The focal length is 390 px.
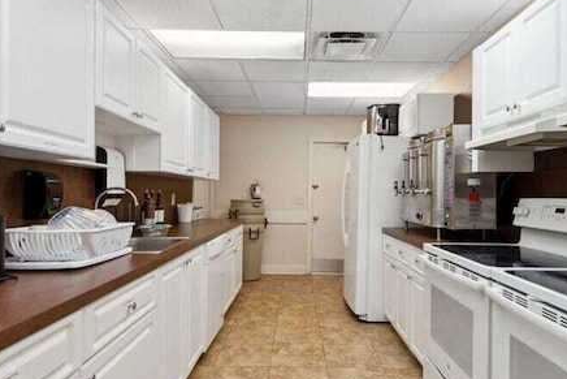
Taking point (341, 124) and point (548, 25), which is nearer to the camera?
point (548, 25)

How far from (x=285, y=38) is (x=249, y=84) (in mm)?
1067

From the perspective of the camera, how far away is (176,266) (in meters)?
2.13

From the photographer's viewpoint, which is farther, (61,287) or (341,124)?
(341,124)

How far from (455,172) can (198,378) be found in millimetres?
2121

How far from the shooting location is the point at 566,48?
1.55 meters

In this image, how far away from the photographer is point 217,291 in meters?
3.17

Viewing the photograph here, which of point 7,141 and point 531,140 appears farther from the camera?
point 531,140

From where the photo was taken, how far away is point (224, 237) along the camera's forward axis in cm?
343

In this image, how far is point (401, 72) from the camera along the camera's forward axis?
375 centimetres

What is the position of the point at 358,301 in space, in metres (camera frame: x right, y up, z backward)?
(0.69, -1.03, -3.52)

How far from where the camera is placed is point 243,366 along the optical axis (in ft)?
8.73

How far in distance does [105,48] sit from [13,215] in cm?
91

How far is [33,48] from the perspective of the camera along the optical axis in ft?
4.79

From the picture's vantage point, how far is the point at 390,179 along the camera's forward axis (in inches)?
137

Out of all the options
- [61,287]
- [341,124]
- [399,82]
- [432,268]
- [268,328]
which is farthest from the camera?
[341,124]

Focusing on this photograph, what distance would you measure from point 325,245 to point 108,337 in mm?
4565

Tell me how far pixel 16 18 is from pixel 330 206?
187 inches

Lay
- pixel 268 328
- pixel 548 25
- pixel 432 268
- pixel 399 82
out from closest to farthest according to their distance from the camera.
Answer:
pixel 548 25, pixel 432 268, pixel 268 328, pixel 399 82

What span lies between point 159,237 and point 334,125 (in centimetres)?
365

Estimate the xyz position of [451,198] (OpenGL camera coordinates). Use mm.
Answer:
(1100, -60, -2473)

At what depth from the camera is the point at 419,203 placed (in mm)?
2915

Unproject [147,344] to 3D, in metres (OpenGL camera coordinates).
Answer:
(-0.59, -0.67, -1.71)
